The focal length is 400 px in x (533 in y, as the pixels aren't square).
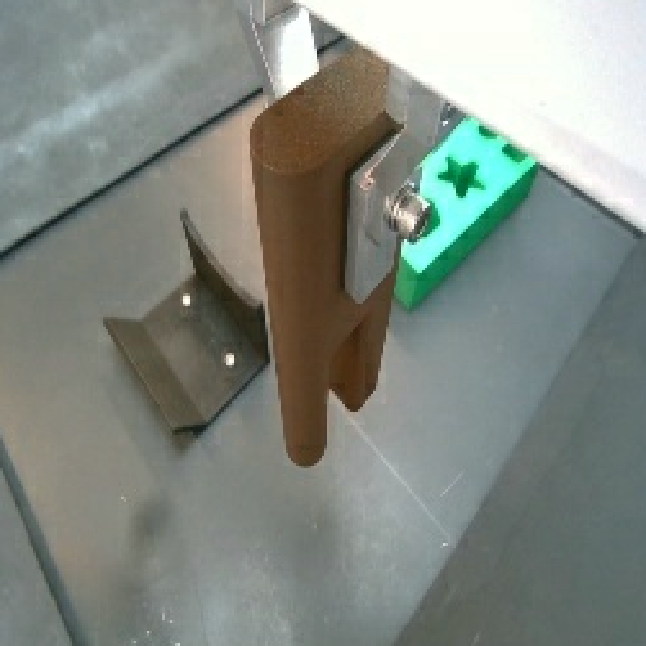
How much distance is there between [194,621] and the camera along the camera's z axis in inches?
11.92

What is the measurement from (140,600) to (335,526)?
0.16 metres

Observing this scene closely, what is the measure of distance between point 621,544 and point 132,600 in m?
0.35

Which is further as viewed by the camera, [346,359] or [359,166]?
[346,359]

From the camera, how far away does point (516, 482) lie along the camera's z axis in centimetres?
33.5

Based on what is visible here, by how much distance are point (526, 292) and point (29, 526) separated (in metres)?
0.51

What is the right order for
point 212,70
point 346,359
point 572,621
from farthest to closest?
point 212,70
point 572,621
point 346,359

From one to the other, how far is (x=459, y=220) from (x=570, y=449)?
0.20 meters

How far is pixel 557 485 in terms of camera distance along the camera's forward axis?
312mm

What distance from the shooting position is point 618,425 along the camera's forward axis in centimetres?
31.8

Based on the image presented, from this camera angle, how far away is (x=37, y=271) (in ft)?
1.46

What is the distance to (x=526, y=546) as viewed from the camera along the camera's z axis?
0.949 ft

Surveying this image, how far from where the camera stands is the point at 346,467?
1.176 ft

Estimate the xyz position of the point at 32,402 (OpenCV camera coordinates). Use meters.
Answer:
(-0.278, 0.057, 0.375)

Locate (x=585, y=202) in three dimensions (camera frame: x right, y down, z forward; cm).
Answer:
(33.9, -11.7, 51.9)

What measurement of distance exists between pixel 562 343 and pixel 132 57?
0.58 metres

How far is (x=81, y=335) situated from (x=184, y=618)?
240 millimetres

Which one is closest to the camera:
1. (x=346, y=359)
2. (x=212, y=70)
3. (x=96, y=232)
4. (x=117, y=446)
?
(x=346, y=359)

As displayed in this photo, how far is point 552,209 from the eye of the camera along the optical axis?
51.1 centimetres

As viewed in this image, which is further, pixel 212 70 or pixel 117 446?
pixel 212 70

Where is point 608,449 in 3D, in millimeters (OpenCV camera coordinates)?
(220, 73, 309)

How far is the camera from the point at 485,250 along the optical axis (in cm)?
47.7

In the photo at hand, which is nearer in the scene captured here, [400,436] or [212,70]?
[400,436]
